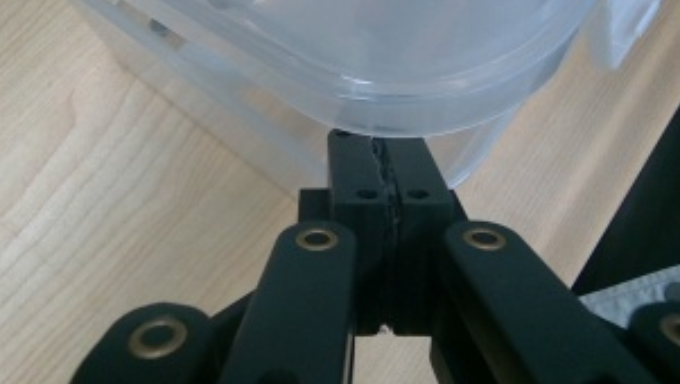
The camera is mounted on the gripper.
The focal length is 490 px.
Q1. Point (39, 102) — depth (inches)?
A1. 9.4

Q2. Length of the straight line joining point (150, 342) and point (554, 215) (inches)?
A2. 9.3

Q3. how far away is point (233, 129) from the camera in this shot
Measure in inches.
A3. 9.5

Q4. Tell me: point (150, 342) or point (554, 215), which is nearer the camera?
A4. point (150, 342)

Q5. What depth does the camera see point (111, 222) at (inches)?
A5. 9.1

